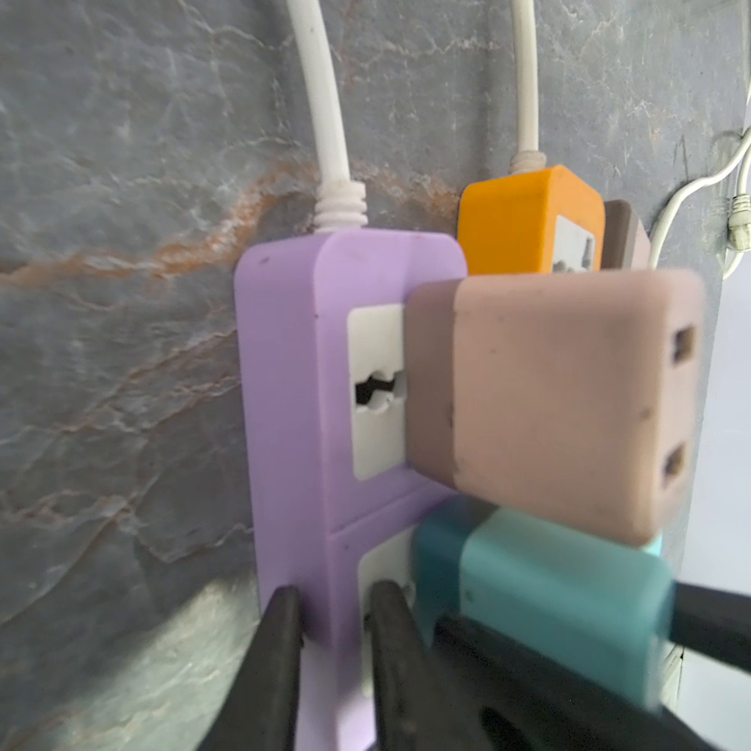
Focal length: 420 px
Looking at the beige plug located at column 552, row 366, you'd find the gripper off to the left in this shot.
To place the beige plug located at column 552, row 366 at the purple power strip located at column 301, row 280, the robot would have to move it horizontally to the left in the image.
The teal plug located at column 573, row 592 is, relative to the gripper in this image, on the right.
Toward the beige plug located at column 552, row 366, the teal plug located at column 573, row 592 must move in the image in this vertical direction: up.
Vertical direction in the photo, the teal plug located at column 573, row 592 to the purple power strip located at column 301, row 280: up.
